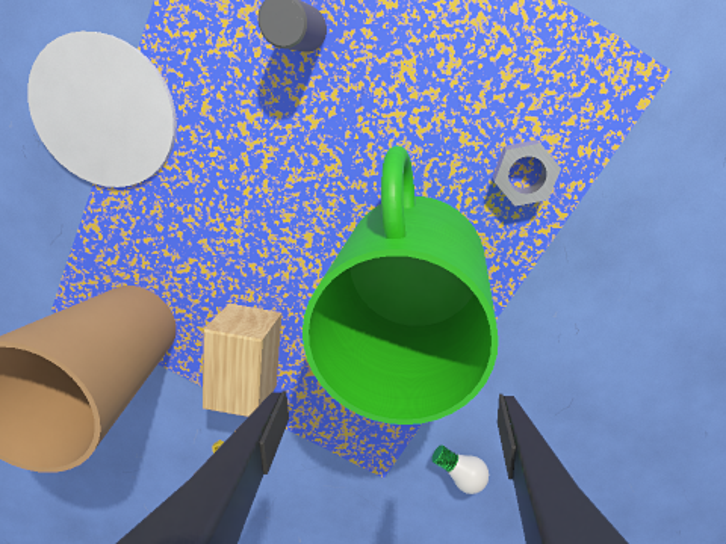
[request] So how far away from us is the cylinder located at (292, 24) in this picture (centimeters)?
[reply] 25.5
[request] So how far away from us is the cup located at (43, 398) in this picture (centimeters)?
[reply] 33.4
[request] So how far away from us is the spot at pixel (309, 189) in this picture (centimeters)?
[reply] 32.8
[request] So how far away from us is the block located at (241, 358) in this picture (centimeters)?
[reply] 33.0
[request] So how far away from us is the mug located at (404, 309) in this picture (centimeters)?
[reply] 34.1
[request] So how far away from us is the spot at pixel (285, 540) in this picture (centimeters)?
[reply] 43.6
